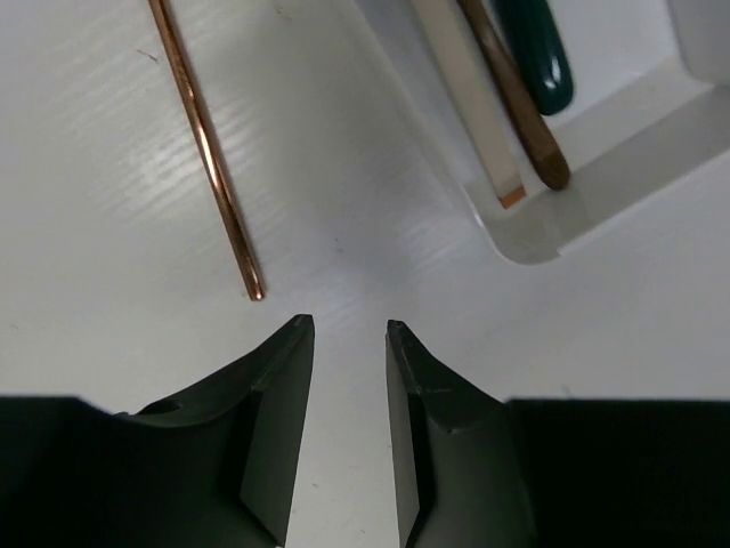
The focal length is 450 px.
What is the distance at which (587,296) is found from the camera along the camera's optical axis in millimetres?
219

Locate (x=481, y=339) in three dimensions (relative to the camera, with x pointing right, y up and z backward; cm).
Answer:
(5.9, -3.1, -22.5)

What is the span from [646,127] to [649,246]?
59 mm

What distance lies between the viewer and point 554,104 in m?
0.16

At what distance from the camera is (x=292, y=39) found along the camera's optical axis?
15.4 centimetres

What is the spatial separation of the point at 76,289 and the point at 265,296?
0.260 ft

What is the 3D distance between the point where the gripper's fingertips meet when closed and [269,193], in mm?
66

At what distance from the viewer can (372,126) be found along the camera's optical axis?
0.17 meters

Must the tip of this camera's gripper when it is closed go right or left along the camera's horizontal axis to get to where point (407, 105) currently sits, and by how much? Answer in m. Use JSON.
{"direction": "right", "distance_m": 0.022}

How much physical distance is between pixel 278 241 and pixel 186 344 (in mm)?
69

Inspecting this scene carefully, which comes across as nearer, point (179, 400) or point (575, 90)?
point (179, 400)

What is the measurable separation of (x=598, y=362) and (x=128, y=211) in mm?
240

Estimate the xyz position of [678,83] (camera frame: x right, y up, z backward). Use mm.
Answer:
(121, 75, -171)

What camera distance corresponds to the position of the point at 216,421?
2.45 inches

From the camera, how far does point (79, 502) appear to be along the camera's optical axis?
0.122ft

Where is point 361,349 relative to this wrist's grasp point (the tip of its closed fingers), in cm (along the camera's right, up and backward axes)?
(0.4, -1.8, -7.1)

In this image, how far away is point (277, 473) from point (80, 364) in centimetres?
15.7

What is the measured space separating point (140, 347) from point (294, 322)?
4.23 inches

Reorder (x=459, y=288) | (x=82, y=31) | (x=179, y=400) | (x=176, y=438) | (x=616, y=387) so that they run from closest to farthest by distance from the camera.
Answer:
(x=176, y=438) → (x=179, y=400) → (x=82, y=31) → (x=459, y=288) → (x=616, y=387)

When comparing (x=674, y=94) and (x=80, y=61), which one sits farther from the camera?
(x=674, y=94)

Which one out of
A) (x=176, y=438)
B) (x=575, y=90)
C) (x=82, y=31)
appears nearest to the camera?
(x=176, y=438)

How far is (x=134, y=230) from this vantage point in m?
0.18

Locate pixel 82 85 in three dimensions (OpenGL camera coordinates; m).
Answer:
(-0.098, 0.067, -0.154)

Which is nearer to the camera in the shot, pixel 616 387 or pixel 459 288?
pixel 459 288

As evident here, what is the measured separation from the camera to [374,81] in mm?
163

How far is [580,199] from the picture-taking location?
0.17m

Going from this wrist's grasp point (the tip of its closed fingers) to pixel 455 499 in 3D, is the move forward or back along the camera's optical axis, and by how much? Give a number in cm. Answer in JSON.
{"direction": "back", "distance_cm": 9.6}
